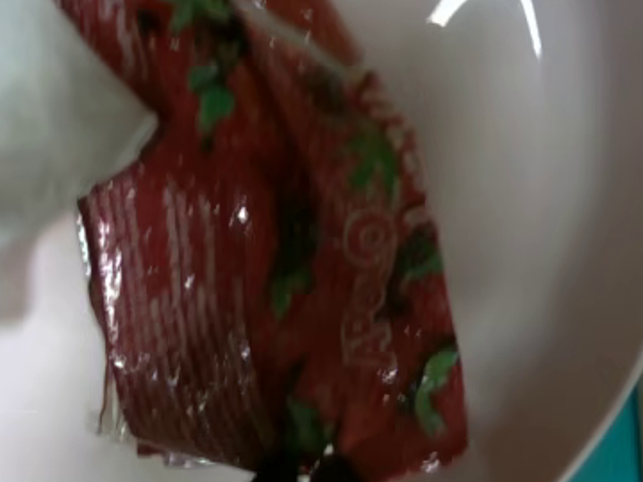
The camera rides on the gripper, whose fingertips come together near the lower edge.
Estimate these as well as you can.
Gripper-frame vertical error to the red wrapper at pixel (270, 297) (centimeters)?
up by 2.9 cm
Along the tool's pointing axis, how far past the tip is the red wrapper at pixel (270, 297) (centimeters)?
0.9 cm
